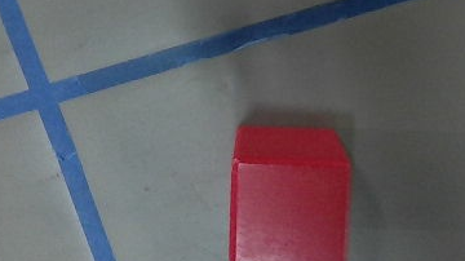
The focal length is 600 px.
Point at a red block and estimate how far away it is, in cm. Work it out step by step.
Position in the image: (291, 198)
Edges: (230, 197), (350, 201)
Size in the image = √((350 - 230)² + (201 - 197)²) = 120 px
Real size ≈ 4.7 cm
Distance from the camera = focal length × real size / size in the image = 600 × 4.7 / 120 = 23.5 cm
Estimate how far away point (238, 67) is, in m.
0.280
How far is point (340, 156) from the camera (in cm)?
24.6
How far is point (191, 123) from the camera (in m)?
0.284
